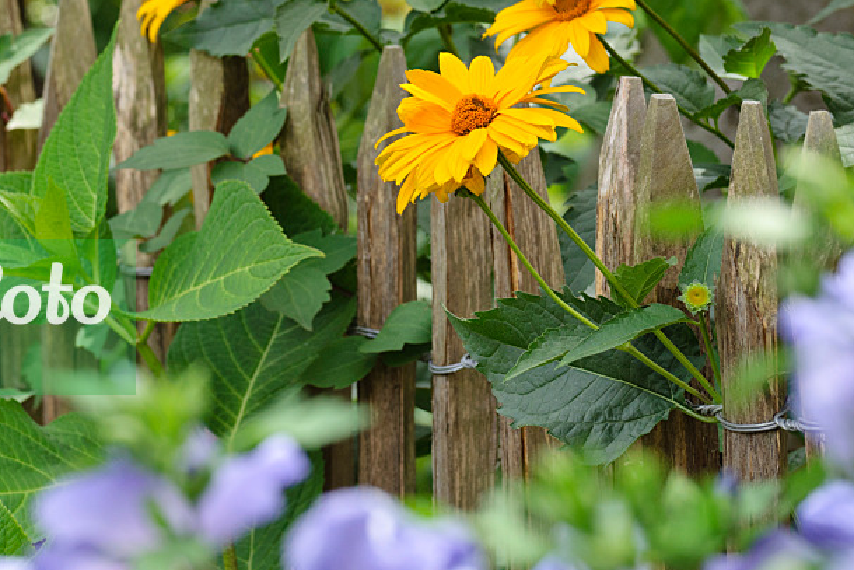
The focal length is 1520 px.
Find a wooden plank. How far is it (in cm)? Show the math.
Location: (384, 292)
Opposite edges: (384, 51), (388, 489)
Apparent size = √((388 - 384)² + (489 - 51)²) = 438 px
True size ≈ 19.6 cm
Depth = focal length · true size / apparent size = 1520 · 19.6 / 438 = 68.0 cm
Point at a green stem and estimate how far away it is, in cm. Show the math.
Location: (573, 310)
Opposite edges: (469, 195), (704, 397)
Apparent size = √((704 - 469)² + (397 - 195)²) = 310 px
True size ≈ 11.4 cm
Depth = focal length · true size / apparent size = 1520 · 11.4 / 310 = 55.9 cm
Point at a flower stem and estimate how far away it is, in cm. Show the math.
Location: (595, 259)
Opposite edges: (497, 154), (716, 395)
Apparent size = √((716 - 497)² + (395 - 154)²) = 326 px
True size ≈ 11.7 cm
Depth = focal length · true size / apparent size = 1520 · 11.7 / 326 = 54.6 cm
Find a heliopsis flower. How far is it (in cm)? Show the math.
Location: (469, 123)
Opposite edges: (377, 172), (567, 63)
Apparent size = √((567 - 377)² + (172 - 63)²) = 219 px
True size ≈ 7.8 cm
Depth = focal length · true size / apparent size = 1520 · 7.8 / 219 = 54.1 cm
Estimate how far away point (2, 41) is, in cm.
80.9
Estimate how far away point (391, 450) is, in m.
0.693
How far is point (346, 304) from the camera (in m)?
0.688
